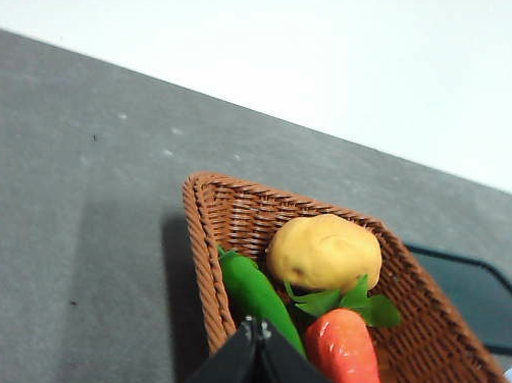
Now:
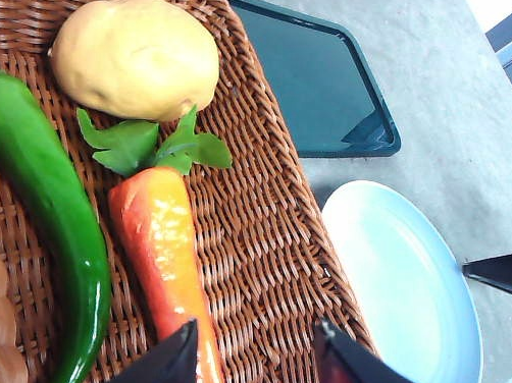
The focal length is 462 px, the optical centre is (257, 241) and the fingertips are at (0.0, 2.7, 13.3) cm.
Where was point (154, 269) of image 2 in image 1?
[345, 379]
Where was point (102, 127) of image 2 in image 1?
[299, 294]
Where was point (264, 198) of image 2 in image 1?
[435, 352]
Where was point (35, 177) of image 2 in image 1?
[259, 307]
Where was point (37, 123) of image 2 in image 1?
[262, 278]
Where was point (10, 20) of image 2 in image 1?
[241, 238]
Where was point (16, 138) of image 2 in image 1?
[248, 285]
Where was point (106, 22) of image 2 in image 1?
[304, 225]
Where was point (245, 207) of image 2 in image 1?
[418, 363]
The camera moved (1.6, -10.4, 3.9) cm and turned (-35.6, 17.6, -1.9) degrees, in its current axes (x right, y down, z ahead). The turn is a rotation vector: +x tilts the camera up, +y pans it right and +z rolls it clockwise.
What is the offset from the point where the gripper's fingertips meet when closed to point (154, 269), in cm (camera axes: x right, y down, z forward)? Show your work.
Match in image 1: (345, 379)
Lens distortion: small
With the camera's turn undone = (345, 379) rotated by (35.6, -17.6, 1.9) degrees = (198, 80)
Disparity in y = 80 - 269 = -189 px
Pixels from centre = 80 - 241 = -161 px
Depth = (focal length × move down - pixels from centre × move ahead) / disparity = (462 × (-10.4) - (-161) × 3.9) / (-189) = (-4804.8 - (-627.9)) / (-189) = -4176.9 / (-189) = 22.1 cm
Right of the camera = (x - centre x) × depth / focal length = (154 - 257) × 22.1 / 462 = -4.9 cm
Down from the camera = (y - centre y) × depth / focal length = (269 - 241) × 22.1 / 462 = 1.3 cm
Offset = (right, down, depth) - fingertips = (-4.9, 1.3, 22.1) - (0.0, 2.7, 13.3) = (-4.9, -1.4, 8.8) cm
Is that point where the fingertips would close? no
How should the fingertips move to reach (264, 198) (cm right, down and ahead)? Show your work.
Match in image 1: (435, 352)
Lens distortion: small
With the camera's turn undone = (435, 352) rotated by (35.6, -17.6, 1.9) degrees = (286, 57)
Disparity in y = 57 - 198 = -141 px
Pixels from centre = 57 - 241 = -184 px
Depth = (focal length × move down - pixels from centre × move ahead) / disparity = (462 × (-10.4) - (-184) × 3.9) / (-141) = (-4804.8 - (-717.6)) / (-141) = -4087.2 / (-141) = 29.0 cm
Right of the camera = (x - centre x) × depth / focal length = (264 - 257) × 29.0 / 462 = 0.4 cm
Down from the camera = (y - centre y) × depth / focal length = (198 - 241) × 29.0 / 462 = -2.7 cm
Offset = (right, down, depth) - fingertips = (0.4, -2.7, 29.0) - (0.0, 2.7, 13.3) = (0.4, -5.4, 15.7) cm
Is that point where the fingertips would close? no
